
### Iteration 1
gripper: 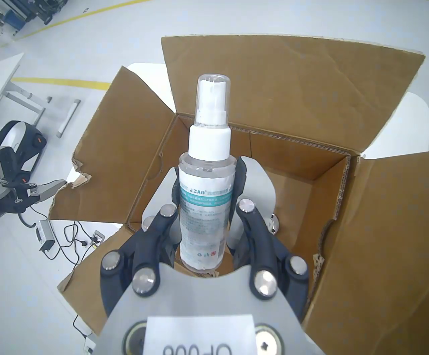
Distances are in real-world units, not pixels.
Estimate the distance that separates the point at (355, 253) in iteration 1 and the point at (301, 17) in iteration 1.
1.90m

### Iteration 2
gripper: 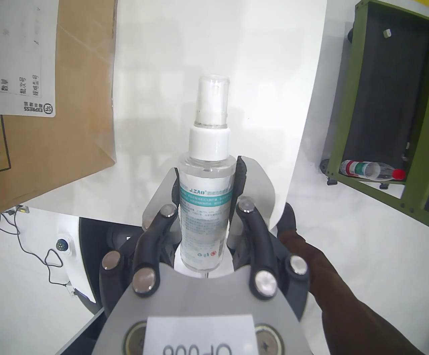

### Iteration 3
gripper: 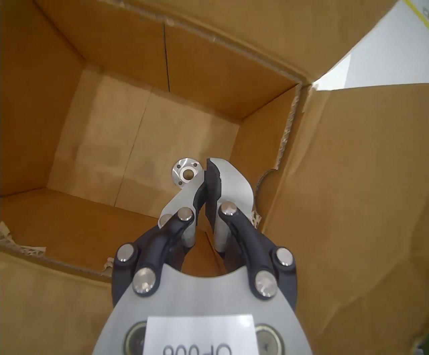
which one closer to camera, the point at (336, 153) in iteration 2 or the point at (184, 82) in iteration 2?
the point at (184, 82) in iteration 2
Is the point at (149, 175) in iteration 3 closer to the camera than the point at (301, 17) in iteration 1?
yes
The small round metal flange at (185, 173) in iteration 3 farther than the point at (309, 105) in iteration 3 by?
0.13m
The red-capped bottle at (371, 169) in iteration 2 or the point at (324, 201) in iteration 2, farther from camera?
the point at (324, 201) in iteration 2
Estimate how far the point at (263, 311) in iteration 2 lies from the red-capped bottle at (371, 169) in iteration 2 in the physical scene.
0.75m
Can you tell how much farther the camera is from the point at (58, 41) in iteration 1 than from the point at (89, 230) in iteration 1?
1.06m
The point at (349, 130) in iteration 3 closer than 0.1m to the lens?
no
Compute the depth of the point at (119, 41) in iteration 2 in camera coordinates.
0.18m
